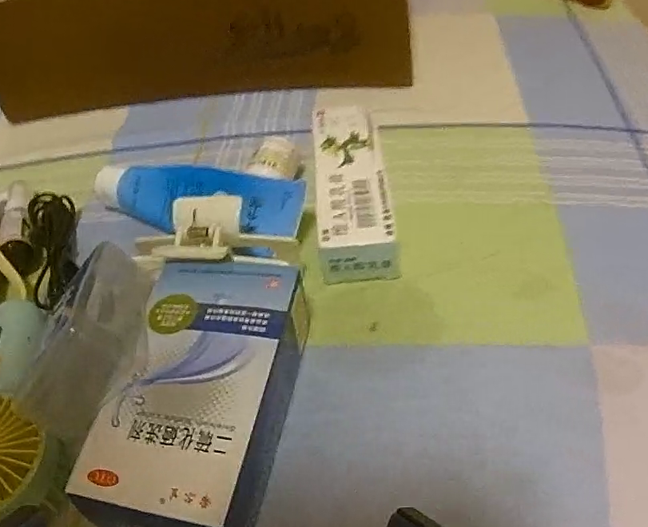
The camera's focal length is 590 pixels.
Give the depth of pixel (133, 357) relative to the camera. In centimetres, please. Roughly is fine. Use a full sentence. Relative to the camera, pixel (133, 357) sits at a depth of 23 cm.
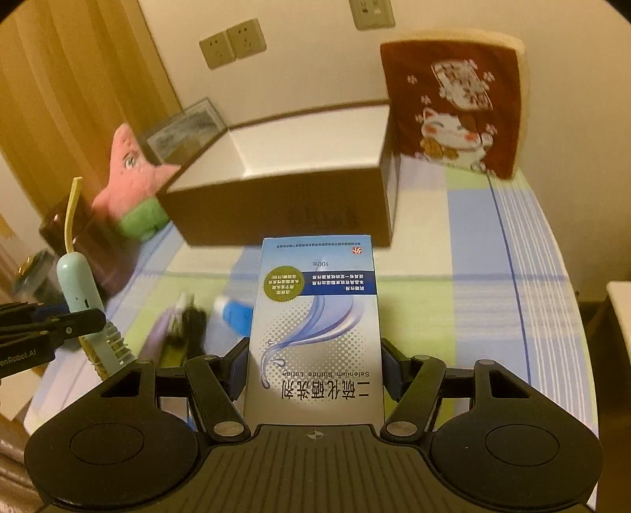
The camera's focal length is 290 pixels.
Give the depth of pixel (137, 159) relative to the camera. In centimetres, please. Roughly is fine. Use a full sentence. Relative to the camera, pixel (137, 159) sits at a depth of 51 cm.
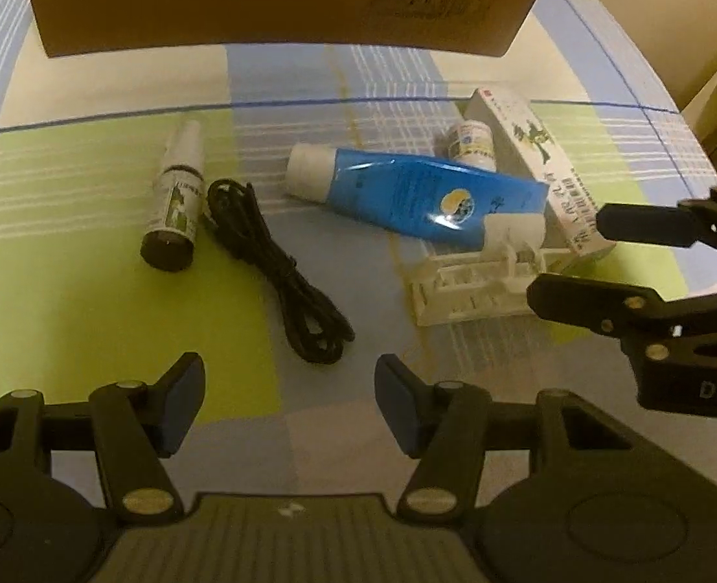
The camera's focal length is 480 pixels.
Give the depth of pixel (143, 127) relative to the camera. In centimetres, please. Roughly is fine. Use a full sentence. Relative to the camera, pixel (143, 127) sits at a depth of 24 cm.
